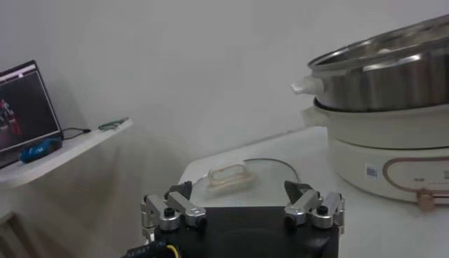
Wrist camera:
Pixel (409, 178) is 0.053 metres above the table.
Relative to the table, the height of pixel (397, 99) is 0.164 metres.
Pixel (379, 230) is 0.000 metres above the table.
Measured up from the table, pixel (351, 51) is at 0.209 metres.
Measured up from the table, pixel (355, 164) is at 0.059 metres.
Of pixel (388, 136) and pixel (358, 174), pixel (388, 136) is higher.
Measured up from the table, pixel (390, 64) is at 0.207 metres.
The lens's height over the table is 0.265 metres.
